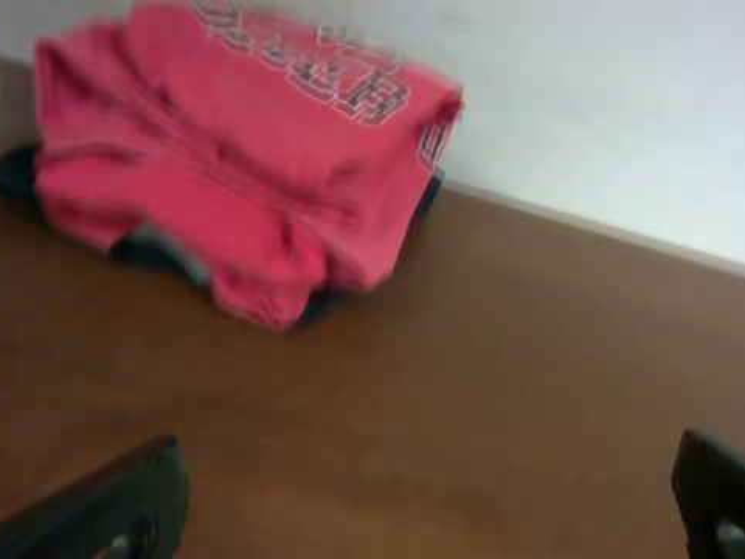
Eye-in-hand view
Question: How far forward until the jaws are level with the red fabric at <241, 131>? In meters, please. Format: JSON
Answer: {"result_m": 0.231}

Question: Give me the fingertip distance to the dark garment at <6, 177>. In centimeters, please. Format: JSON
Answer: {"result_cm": 40.6}

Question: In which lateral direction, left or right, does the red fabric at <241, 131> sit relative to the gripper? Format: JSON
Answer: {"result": "left"}

